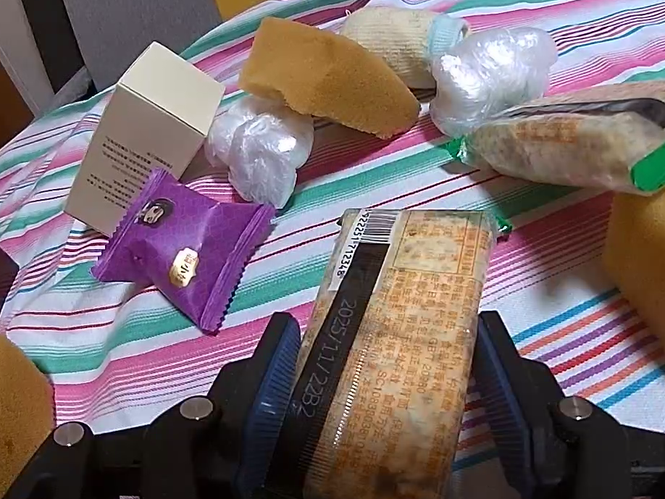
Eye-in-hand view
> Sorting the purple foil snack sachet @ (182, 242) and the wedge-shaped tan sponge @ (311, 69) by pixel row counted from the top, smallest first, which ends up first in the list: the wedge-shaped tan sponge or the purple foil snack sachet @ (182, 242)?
the wedge-shaped tan sponge
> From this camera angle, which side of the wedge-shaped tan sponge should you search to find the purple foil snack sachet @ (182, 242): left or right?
left
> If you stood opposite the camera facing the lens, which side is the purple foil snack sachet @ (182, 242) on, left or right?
right
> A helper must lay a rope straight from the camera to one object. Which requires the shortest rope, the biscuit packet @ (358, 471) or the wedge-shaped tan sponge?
the biscuit packet
